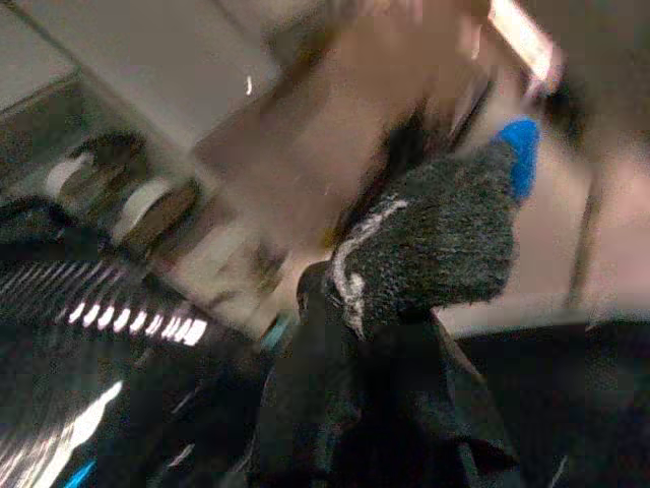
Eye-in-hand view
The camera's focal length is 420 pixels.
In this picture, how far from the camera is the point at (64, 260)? About 0.416 m
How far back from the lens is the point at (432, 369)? About 0.061 m
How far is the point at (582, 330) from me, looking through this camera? About 0.283 m
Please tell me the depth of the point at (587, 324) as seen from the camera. About 0.281 m
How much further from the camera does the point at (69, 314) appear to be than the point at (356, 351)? About 0.325 m
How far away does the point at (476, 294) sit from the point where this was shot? About 0.066 m
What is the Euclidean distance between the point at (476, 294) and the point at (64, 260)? About 0.457 m
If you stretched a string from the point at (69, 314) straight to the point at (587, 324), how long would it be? About 0.439 m
